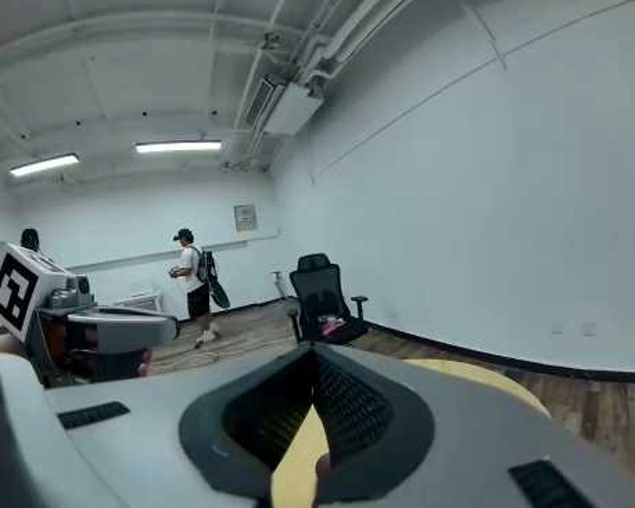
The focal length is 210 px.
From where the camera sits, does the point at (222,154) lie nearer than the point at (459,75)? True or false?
False.
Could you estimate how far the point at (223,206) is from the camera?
Approximately 4.1 meters.
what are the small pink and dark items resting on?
the seat of the black chair
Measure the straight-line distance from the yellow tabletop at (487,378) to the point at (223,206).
Approximately 4.6 meters.
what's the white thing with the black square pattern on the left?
it's a boxy visual marker attached to another hand-held gripper device.
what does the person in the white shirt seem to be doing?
walking while holding something
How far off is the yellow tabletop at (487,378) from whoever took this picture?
Approximately 0.4 meters.
